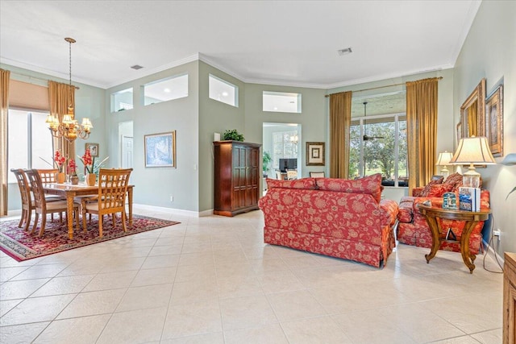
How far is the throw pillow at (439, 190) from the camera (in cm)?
382.8
